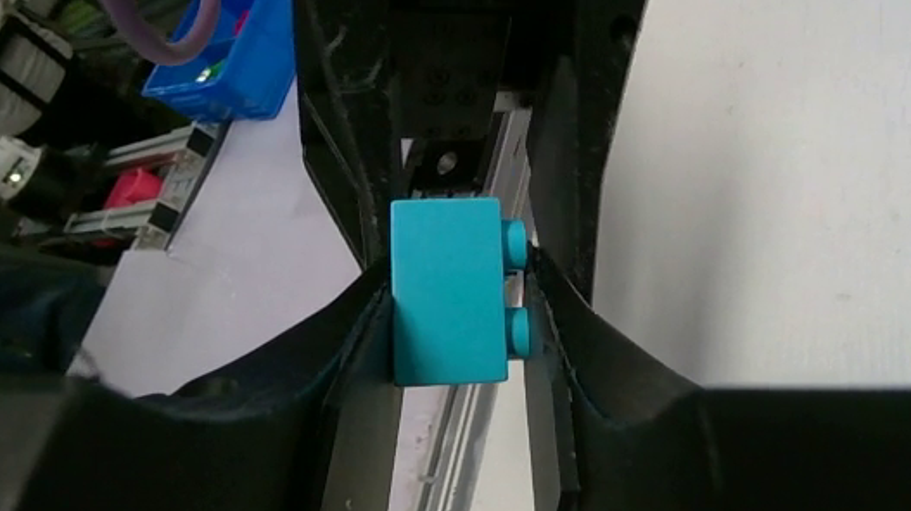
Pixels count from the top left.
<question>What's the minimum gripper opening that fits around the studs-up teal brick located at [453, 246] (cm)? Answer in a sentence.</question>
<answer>In reality, the studs-up teal brick located at [453, 246] is 2 cm wide.</answer>
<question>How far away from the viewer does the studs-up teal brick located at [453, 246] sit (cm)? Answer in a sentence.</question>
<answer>The studs-up teal brick located at [453, 246] is at a depth of 12 cm.</answer>
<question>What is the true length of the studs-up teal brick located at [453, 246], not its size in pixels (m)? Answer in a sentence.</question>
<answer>Tip to tip, the studs-up teal brick located at [453, 246] measures about 0.03 m.</answer>
